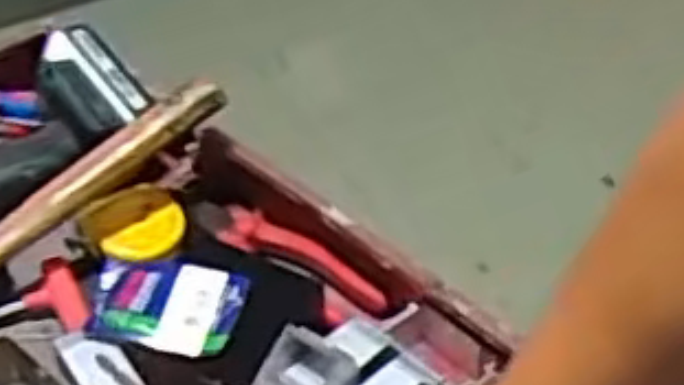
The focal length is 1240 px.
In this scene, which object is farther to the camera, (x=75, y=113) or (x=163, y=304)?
(x=75, y=113)

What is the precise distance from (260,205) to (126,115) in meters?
0.12

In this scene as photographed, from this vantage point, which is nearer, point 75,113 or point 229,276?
point 229,276

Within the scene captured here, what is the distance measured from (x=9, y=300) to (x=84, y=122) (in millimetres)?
154

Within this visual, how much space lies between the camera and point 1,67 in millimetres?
1008

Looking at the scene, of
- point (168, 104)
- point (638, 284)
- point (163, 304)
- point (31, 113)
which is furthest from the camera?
point (31, 113)

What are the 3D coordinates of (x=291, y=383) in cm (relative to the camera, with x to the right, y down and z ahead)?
(-3.2, 12.0, 77.0)

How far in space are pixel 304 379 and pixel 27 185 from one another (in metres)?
0.27

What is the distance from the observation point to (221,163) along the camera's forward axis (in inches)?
36.98

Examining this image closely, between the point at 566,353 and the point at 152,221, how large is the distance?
1.568ft

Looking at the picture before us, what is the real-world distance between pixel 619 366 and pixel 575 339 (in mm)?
19

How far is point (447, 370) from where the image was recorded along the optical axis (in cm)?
84.7

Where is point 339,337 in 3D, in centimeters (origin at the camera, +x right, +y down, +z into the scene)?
(-0.2, 9.3, 79.1)

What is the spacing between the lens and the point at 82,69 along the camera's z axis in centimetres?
94.7

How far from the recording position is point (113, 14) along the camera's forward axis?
235.6 cm

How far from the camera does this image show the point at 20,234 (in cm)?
82.6

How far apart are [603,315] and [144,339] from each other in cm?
39.3

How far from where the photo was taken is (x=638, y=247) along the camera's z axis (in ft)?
1.44

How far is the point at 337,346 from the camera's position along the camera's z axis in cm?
79.3

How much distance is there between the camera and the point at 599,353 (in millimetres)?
456

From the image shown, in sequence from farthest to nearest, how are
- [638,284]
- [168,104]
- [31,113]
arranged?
[31,113]
[168,104]
[638,284]

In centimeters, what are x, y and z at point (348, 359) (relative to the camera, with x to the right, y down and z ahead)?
(0.4, 10.3, 75.8)

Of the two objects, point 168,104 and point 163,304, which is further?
point 168,104
